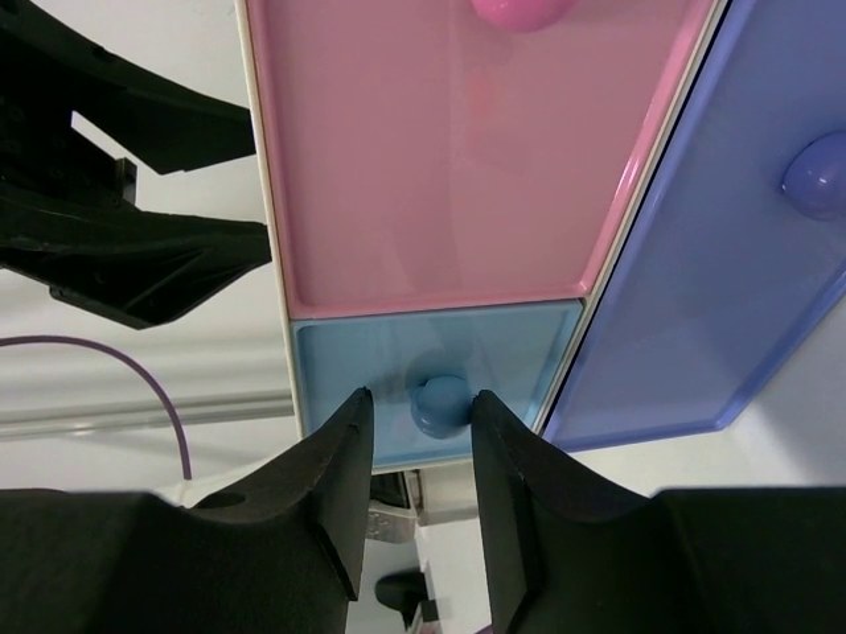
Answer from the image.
- required lateral move for the round blue knob located at [814, 178]: Right
- finger-to-pink drawer located at [456, 157] gap: 7.3 cm
- fingertips → the light blue drawer located at [506, 350]: 2.8 cm
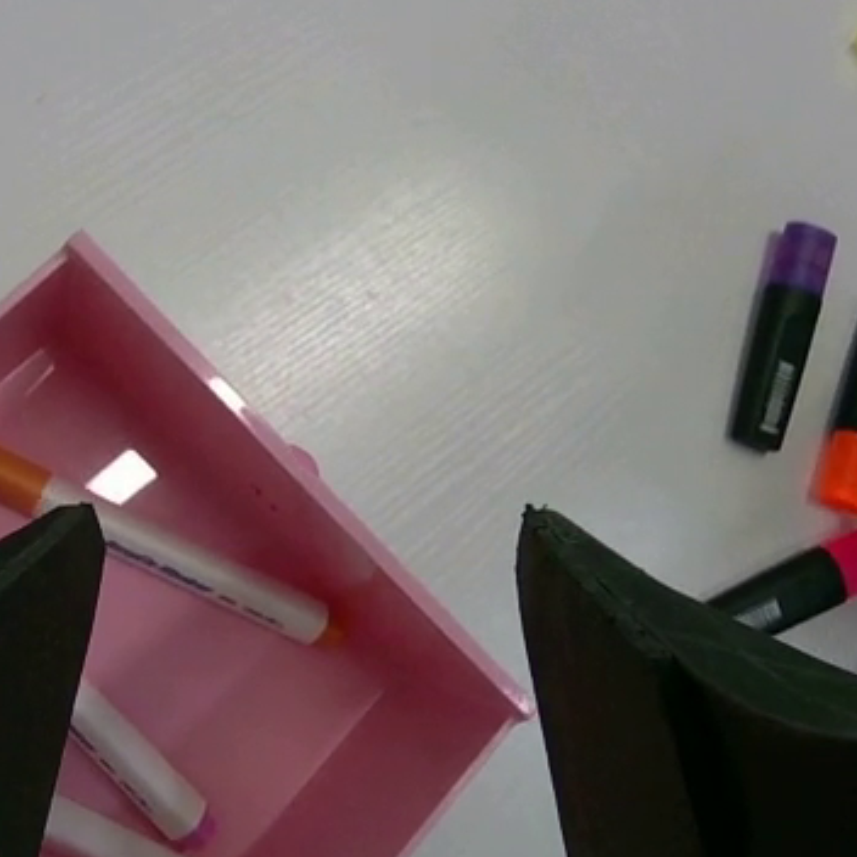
- required lateral move for the purple cap located at [802, 254]: Right
- finger-to-pink drawer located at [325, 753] gap: 14.6 cm
- fingertips → the orange-capped highlighter located at [855, 454]: 36.4 cm
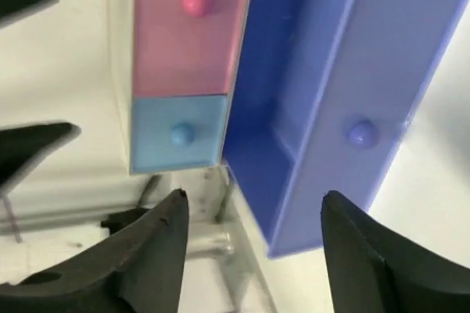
- required lateral move for the light blue drawer located at [177, 130]: Left
